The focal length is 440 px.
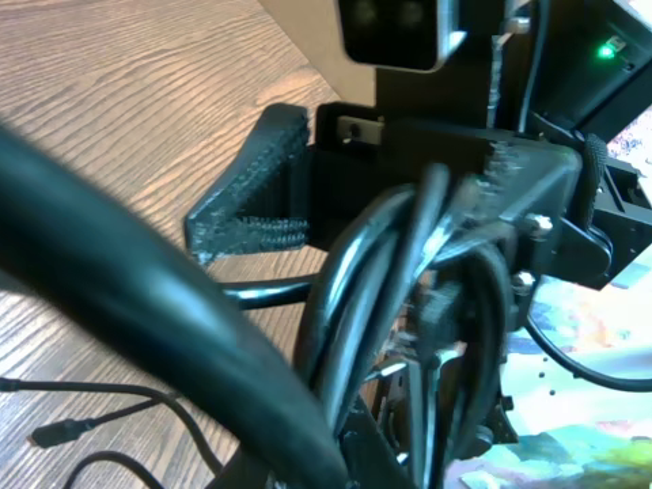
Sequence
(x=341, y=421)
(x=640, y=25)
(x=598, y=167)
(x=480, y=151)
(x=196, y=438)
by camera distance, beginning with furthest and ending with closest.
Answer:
(x=196, y=438)
(x=598, y=167)
(x=640, y=25)
(x=480, y=151)
(x=341, y=421)

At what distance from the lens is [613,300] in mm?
968

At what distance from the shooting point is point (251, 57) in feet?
2.325

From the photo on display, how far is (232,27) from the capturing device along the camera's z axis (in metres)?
0.710

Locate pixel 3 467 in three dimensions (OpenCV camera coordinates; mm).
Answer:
(-203, 141, 274)

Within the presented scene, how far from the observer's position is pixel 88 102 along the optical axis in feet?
1.465

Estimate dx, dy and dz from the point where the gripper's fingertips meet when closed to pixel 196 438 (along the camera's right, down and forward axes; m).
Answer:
(-0.108, 0.129, 0.274)

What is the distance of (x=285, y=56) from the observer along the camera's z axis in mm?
795

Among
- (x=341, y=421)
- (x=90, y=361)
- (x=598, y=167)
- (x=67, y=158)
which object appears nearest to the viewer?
(x=341, y=421)

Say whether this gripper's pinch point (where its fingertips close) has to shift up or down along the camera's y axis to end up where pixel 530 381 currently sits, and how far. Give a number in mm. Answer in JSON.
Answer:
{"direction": "down", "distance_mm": 91}

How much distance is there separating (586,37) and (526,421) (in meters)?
0.337

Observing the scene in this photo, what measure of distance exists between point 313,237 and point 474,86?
0.312 feet

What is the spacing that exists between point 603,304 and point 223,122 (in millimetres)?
904

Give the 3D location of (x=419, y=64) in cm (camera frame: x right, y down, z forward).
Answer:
(3.3, -6.3, 15.4)

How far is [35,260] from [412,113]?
16.9 centimetres

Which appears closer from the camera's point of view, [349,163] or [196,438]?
[349,163]

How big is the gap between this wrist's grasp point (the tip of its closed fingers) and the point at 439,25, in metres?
0.123

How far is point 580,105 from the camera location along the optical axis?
0.214 meters

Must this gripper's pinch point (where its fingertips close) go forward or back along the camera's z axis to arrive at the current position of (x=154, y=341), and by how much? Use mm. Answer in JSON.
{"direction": "back", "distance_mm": 46}

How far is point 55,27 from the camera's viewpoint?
459mm

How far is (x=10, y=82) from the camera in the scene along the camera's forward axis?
0.395m

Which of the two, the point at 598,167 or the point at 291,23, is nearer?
the point at 598,167

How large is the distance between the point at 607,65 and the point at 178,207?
1.289 ft

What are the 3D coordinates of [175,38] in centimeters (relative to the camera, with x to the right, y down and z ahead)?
(-20.3, -27.8, 59.4)

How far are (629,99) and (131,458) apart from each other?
15.31 inches

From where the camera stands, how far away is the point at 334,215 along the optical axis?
20.3 centimetres

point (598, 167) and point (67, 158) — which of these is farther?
point (67, 158)
